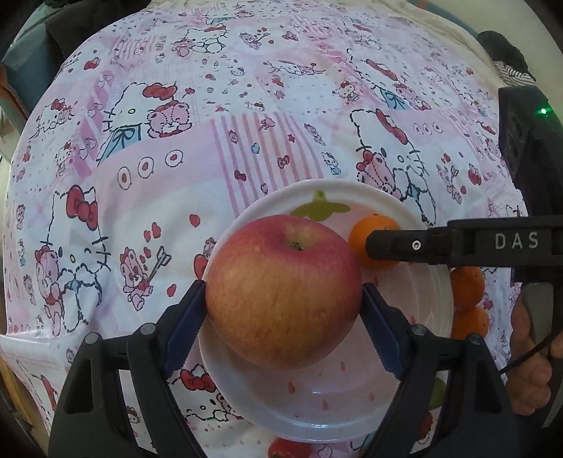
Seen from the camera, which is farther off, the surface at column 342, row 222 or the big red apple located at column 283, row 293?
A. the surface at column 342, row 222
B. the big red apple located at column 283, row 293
A
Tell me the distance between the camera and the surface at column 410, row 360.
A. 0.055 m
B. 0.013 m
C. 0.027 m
A
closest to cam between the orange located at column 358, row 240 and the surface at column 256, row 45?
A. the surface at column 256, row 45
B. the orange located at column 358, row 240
B
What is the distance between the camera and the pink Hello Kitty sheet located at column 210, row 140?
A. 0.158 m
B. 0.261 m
A
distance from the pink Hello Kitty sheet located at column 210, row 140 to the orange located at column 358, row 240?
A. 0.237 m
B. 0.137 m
B
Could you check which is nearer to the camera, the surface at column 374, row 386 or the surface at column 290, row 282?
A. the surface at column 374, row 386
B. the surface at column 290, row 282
B
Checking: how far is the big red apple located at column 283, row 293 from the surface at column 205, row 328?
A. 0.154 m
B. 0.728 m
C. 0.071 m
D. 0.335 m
C
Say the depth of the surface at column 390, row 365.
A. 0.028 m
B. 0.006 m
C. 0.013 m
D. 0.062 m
D
